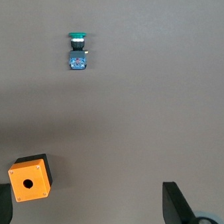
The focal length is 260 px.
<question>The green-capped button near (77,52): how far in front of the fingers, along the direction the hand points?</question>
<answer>Something like 0.401 m.</answer>
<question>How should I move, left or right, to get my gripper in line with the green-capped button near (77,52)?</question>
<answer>I'm going with left.</answer>
